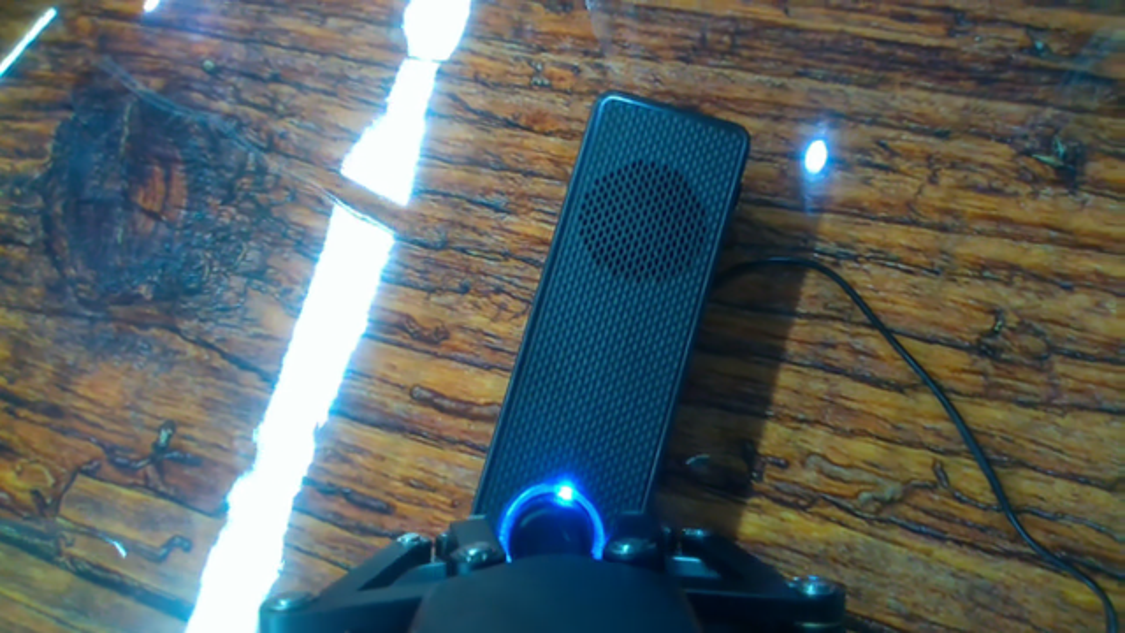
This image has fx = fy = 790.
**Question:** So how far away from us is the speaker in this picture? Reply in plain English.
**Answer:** Close to 0.272 meters.

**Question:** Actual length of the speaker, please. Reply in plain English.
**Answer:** It measures roughly 0.142 meters.

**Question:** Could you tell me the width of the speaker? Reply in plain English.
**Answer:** 0.056 meters or so.

